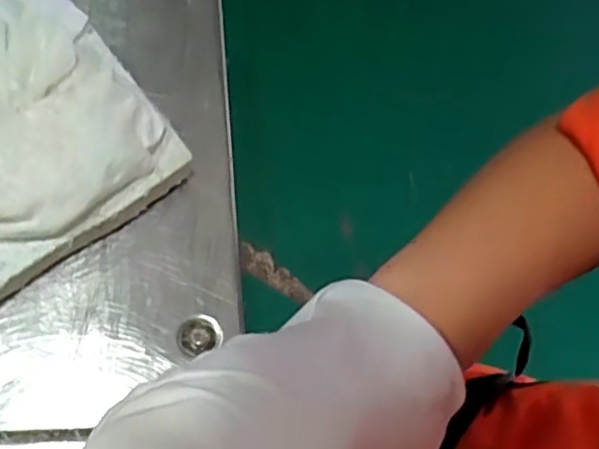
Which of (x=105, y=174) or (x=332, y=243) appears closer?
(x=105, y=174)

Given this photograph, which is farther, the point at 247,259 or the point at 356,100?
the point at 247,259

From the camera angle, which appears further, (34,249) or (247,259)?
(247,259)

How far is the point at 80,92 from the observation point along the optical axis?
0.28 meters

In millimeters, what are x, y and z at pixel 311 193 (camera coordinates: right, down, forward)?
(15, -46, 1019)

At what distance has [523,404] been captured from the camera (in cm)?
41.2

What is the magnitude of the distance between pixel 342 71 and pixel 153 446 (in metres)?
0.73

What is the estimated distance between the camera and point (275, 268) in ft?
3.80

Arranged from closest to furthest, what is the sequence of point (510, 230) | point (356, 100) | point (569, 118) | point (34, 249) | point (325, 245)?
point (34, 249), point (510, 230), point (569, 118), point (356, 100), point (325, 245)

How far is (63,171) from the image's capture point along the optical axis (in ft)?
0.88

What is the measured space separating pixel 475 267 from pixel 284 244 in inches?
33.25

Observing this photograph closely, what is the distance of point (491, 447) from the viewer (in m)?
0.39

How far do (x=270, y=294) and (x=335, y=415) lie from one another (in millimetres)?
904

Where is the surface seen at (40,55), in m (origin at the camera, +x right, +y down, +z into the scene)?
(-0.117, -0.076, 0.296)

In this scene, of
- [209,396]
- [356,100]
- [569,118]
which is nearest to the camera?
[209,396]

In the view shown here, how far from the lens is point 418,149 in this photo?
0.89 metres

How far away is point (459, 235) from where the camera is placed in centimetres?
30.0

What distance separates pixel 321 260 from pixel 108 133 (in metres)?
0.85

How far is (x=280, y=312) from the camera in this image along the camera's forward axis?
109.5cm

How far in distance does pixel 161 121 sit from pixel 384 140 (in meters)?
0.61

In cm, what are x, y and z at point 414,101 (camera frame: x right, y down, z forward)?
(12.6, -13.7, 79.1)

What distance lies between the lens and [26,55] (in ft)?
0.97

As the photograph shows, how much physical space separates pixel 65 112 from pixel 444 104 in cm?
56.3
